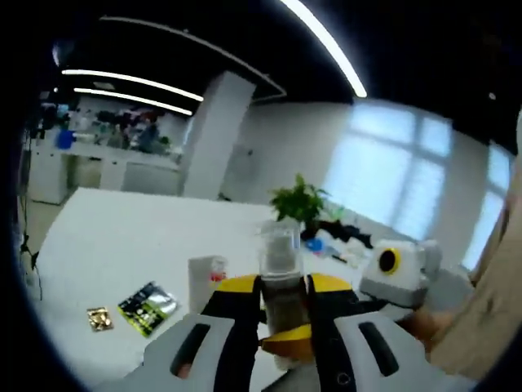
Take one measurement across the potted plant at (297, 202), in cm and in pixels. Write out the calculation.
Real size ≈ 32.5 cm
Edge pixels: (279, 188), (318, 219)
Size in pixels = √((318 − 279)² + (219 − 188)²) = 50 px
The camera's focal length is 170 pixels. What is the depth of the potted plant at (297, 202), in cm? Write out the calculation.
Distance = focal length × real size ÷ size in pixels = 170 × 32.5 ÷ 50 = 110.5 cm
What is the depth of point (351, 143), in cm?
223.0
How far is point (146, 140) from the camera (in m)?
2.791
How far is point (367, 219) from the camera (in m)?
2.051
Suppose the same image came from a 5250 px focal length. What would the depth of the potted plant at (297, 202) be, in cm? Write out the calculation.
Distance = focal length × real size ÷ size in pixels = 5250 × 32.5 ÷ 50 = 3412.5 cm
